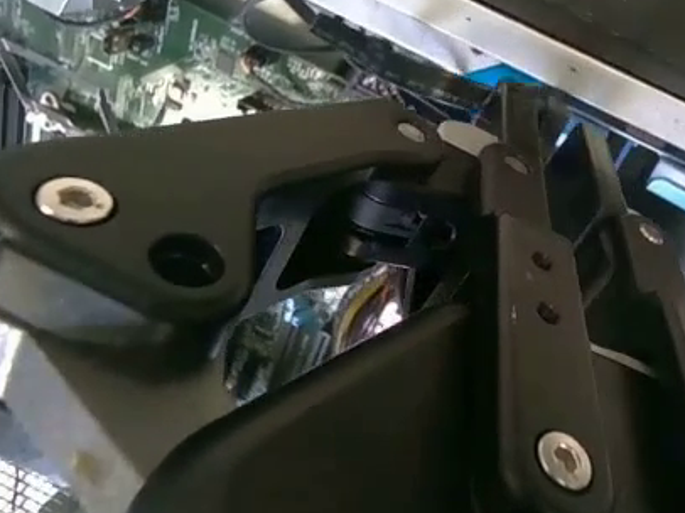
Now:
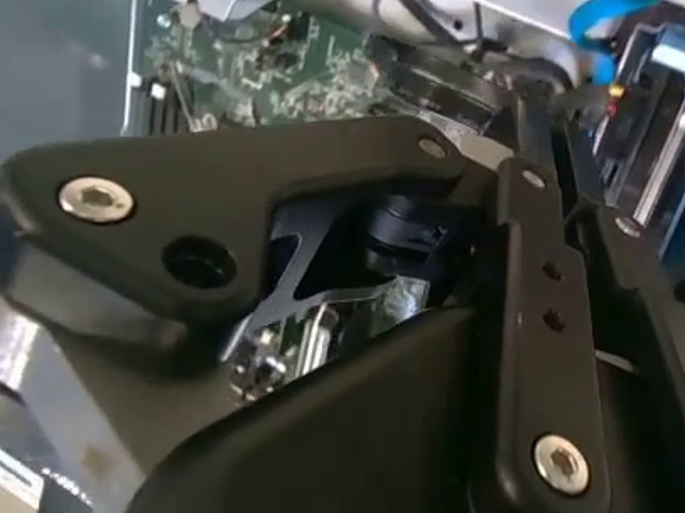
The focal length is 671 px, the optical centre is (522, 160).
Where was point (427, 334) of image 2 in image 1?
on the gripper
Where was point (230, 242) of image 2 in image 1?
on the gripper
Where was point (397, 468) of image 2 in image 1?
on the gripper
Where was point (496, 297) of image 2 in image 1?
on the gripper
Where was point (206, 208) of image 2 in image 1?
on the gripper
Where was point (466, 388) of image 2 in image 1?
on the gripper
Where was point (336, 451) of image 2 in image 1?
on the gripper
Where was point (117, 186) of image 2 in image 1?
on the gripper
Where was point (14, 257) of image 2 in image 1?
on the gripper
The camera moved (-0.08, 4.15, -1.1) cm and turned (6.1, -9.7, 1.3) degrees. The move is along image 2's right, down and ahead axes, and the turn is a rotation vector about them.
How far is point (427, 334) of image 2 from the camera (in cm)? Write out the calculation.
Match in image 1: it moves with the camera, so can't triangulate
Estimated depth ~ 8.2 cm
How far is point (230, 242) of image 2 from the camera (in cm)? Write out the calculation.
Match in image 1: it moves with the camera, so can't triangulate
Estimated depth ~ 7.4 cm
